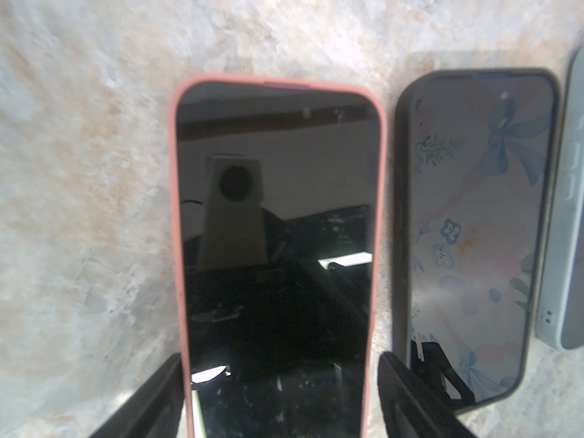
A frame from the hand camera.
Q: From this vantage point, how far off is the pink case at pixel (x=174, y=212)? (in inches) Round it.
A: 3 inches
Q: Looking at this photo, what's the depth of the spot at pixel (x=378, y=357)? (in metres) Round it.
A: 0.12 metres
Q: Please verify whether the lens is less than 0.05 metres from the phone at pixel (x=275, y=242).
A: no
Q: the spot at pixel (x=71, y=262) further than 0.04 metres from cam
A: yes
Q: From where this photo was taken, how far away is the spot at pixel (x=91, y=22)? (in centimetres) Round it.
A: 7 centimetres
